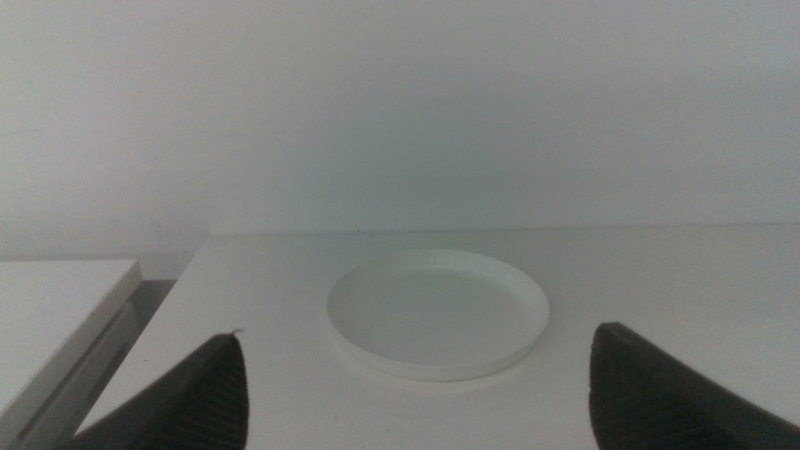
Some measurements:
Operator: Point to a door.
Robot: I can't spot any door.
